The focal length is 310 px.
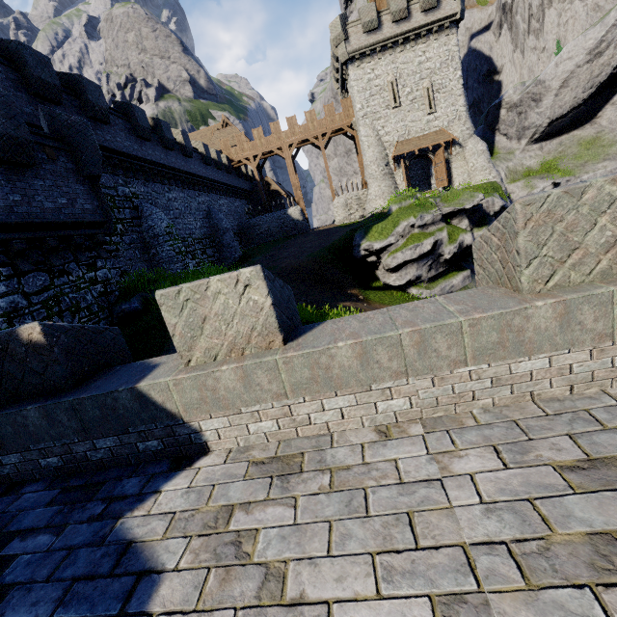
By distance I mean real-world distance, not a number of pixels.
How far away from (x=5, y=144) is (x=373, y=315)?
10598 mm

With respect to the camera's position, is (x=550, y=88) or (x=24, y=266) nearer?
(x=24, y=266)

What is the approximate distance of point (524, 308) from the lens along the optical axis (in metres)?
2.97

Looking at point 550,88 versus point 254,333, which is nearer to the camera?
point 254,333

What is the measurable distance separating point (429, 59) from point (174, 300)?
35.9 m

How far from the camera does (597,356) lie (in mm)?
3037

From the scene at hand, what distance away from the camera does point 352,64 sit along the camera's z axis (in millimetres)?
28938

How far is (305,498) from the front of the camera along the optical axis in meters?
2.78

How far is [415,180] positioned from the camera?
126 feet

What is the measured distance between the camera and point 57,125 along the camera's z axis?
406 inches

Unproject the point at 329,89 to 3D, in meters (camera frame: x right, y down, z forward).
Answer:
(4.15, -43.90, 61.75)

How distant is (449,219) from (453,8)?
2011cm

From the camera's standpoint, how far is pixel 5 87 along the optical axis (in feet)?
38.4

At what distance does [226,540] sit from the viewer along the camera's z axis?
2.62 meters

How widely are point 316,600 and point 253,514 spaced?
94cm

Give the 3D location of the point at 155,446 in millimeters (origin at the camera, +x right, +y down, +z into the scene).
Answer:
(-1926, 1744, 3889)

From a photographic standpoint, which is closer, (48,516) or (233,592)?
(233,592)

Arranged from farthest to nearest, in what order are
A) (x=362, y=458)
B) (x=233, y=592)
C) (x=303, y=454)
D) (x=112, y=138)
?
(x=112, y=138) → (x=303, y=454) → (x=362, y=458) → (x=233, y=592)

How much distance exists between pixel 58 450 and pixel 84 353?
1.28 metres

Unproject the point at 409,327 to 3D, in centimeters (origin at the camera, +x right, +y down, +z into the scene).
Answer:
(105, 20, 321)

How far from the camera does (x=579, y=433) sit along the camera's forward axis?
2.70 m

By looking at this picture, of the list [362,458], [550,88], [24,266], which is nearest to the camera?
[362,458]

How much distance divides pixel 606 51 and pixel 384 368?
41.3 meters
